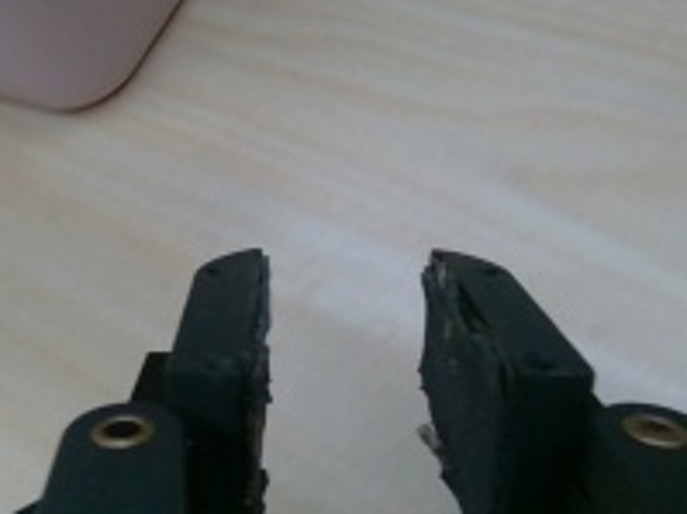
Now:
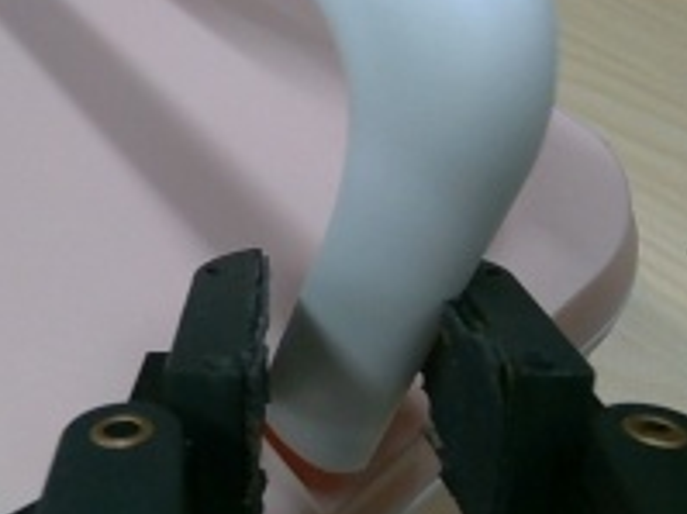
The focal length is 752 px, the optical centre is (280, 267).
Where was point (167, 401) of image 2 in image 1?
on the gripper
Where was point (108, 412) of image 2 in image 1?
on the gripper
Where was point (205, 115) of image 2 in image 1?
out of view
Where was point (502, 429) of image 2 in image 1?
on the gripper
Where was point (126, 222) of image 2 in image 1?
out of view
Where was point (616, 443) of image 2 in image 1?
on the gripper
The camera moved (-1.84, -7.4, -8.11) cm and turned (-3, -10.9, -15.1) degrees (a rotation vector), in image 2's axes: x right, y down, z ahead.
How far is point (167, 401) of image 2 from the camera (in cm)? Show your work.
In image 1: it moves with the camera, so can't triangulate
Depth ≈ 7.5 cm
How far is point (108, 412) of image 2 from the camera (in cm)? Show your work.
In image 1: it moves with the camera, so can't triangulate
Depth ≈ 7.3 cm
